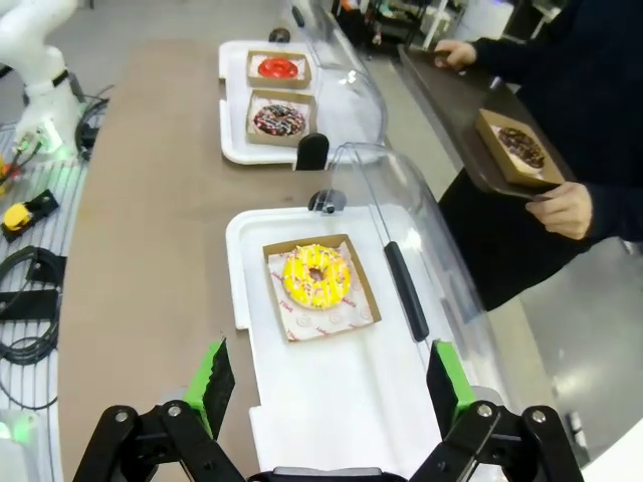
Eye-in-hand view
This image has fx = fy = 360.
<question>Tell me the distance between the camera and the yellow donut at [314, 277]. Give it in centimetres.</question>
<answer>49.8</answer>
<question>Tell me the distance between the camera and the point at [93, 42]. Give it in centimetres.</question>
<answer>210.1</answer>
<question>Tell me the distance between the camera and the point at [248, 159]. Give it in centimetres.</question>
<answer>58.5</answer>
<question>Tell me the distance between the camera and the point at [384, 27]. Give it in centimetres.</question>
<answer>257.4</answer>
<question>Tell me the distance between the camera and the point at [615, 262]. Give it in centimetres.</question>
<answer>207.4</answer>
